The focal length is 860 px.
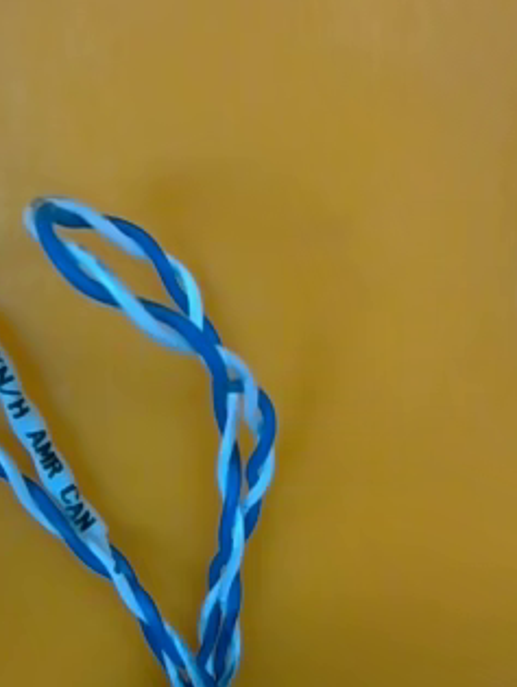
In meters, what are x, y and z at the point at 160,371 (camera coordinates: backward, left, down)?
(-0.078, 0.009, 0.003)

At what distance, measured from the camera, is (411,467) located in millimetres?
81

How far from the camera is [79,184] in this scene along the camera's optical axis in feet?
0.244

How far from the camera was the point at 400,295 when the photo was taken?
0.252 feet

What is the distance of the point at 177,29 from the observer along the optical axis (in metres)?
0.072

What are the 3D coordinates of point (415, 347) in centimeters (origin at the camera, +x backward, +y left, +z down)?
(-7.8, -1.4, 0.1)

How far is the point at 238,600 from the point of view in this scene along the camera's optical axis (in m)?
0.082

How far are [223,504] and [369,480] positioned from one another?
0.55 inches

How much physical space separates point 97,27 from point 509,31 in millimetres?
33

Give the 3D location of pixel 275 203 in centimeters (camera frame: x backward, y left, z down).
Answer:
(-7.5, -0.1, -1.2)

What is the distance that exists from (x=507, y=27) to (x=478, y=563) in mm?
48

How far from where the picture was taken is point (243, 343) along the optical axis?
0.078 m

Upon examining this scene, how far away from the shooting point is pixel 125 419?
0.261ft

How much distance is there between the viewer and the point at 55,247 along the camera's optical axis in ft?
0.244

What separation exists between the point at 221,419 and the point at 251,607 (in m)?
0.021

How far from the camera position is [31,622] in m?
0.085

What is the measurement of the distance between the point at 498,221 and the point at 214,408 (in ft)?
0.097
